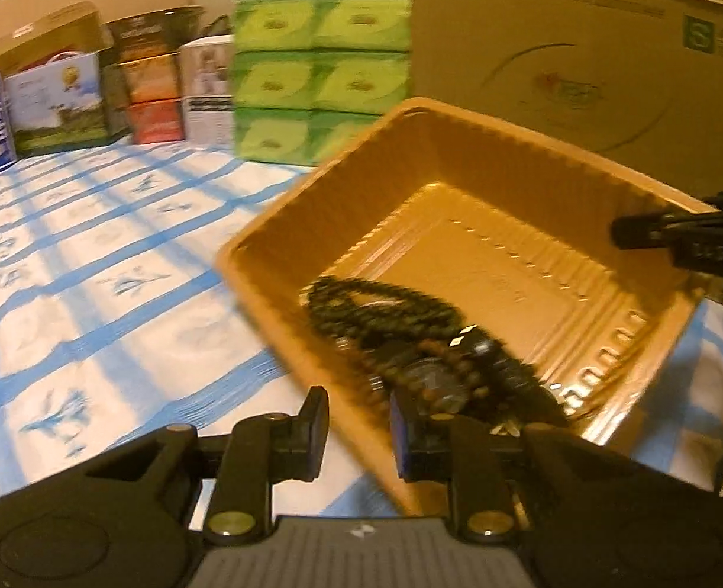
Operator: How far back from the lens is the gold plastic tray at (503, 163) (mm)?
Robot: 281 mm
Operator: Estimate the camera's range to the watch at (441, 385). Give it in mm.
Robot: 214 mm
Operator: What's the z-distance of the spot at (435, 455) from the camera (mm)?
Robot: 92 mm
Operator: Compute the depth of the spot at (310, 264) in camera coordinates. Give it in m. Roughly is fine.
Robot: 0.33 m
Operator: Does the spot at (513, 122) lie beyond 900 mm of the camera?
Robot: no
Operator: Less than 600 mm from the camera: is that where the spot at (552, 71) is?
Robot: yes
